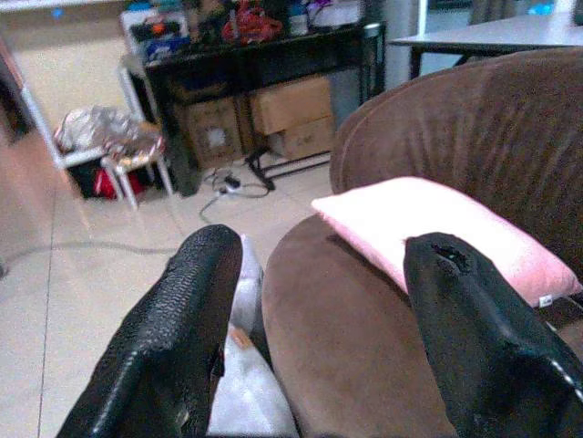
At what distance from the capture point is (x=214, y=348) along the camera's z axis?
0.077 meters

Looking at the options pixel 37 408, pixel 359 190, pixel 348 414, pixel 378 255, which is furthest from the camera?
pixel 37 408

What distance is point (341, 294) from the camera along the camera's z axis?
2.148 ft

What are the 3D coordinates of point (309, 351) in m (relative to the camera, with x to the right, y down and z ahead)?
(0.019, 0.206, 0.576)

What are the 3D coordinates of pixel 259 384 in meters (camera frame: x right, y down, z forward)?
(-0.057, 0.248, 0.554)

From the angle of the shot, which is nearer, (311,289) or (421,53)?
(311,289)

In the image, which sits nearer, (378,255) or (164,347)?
(164,347)

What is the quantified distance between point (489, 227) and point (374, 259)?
19.0cm

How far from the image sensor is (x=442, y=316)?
0.081 metres

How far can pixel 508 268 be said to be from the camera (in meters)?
0.530

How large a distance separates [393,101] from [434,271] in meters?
0.851

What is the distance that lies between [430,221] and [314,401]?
34.0 centimetres

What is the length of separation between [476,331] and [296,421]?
539 mm

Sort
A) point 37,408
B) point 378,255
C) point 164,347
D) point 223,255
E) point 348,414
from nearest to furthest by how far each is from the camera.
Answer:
1. point 164,347
2. point 223,255
3. point 348,414
4. point 378,255
5. point 37,408

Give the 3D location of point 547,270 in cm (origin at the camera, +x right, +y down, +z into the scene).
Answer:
(37.5, 7.6, 55.2)

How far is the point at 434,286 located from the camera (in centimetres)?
8.5

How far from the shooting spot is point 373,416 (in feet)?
1.574

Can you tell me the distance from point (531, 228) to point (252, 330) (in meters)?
0.570

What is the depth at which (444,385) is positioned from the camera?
0.266 feet

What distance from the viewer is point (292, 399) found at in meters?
0.538

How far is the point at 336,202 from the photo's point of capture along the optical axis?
73.9 centimetres

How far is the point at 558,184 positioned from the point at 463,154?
0.206 metres

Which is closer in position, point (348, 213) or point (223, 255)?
point (223, 255)
